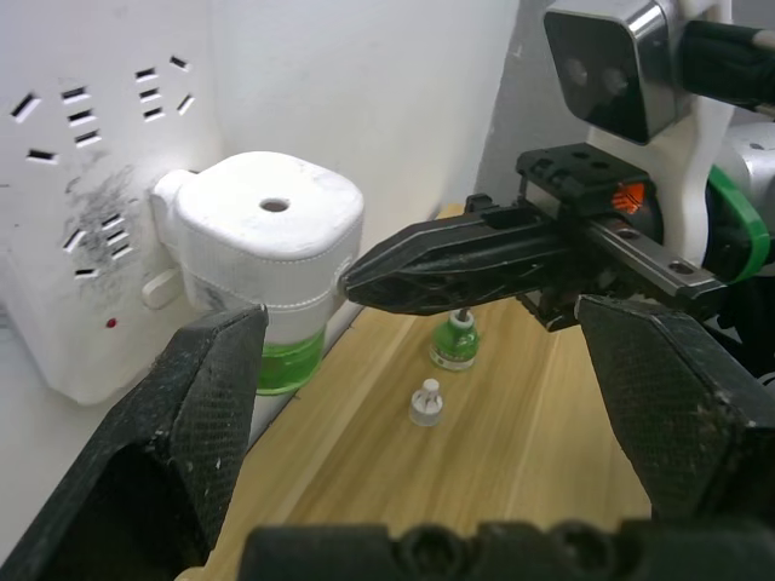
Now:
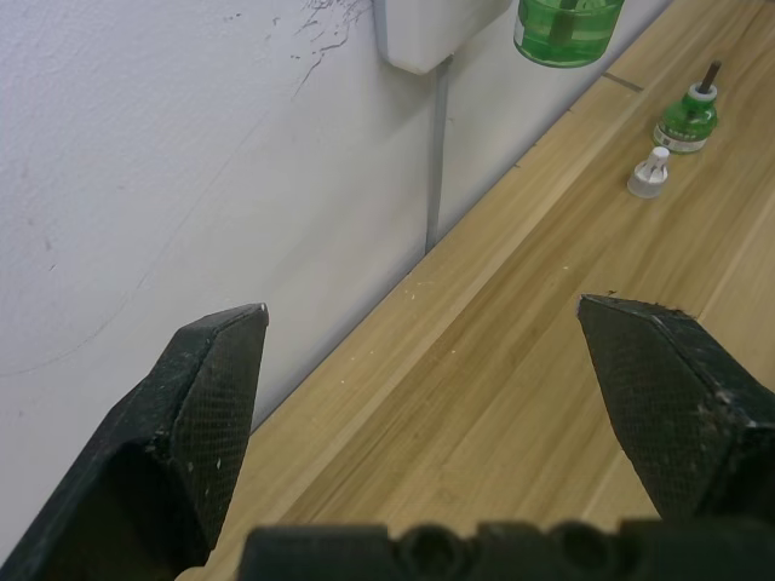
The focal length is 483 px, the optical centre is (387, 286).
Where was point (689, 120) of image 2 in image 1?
[456, 343]
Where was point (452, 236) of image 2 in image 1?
hidden
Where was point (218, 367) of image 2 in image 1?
on the gripper
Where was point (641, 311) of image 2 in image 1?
on the gripper
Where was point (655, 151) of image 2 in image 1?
[426, 385]
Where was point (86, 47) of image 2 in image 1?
out of view
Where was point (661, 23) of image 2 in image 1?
hidden
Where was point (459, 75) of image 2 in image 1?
hidden
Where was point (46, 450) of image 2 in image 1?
out of view
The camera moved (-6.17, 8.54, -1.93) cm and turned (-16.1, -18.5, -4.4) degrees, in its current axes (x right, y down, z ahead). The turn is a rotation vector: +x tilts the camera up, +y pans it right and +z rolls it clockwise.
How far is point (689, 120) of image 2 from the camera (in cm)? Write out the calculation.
Match in image 1: (456, 343)
Lens distortion: small
Without the rotation = (456, 343) rotated by (16.1, 18.5, 4.4) degrees = (631, 216)
Disparity in y = 216 - 120 = 96 px
Pixels from centre = 216 - 286 = -70 px
Depth = (focal length × move down - pixels from centre × move ahead) / disparity = (483 × 8.54 - (-70) × (-1.93)) / 96 = (4124.82 - 135.1) / 96 = 3989.72 / 96 = 41.6 cm
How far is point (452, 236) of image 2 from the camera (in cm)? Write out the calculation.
Match in image 1: hidden, so can't triangulate
Depth by eye ≈ 39.3 cm
